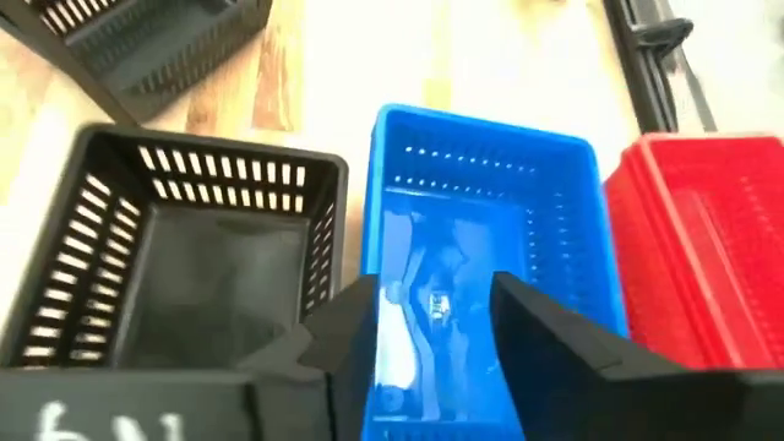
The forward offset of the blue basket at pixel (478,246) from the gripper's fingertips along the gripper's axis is 6 in.
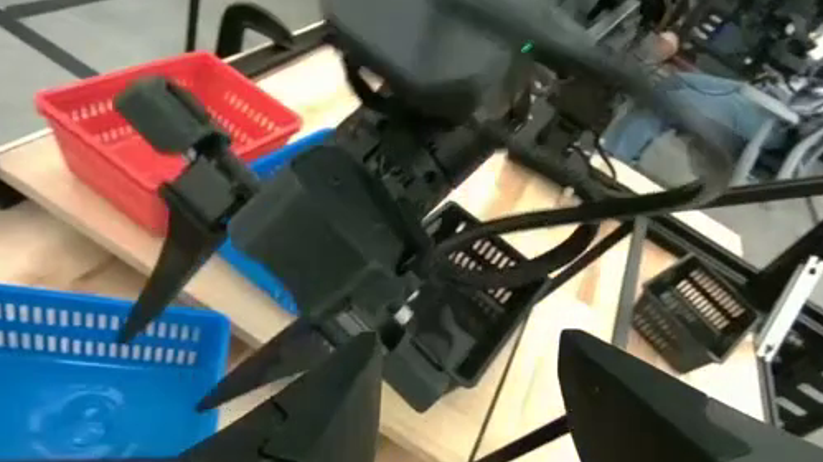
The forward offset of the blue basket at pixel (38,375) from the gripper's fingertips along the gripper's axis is 8 in.
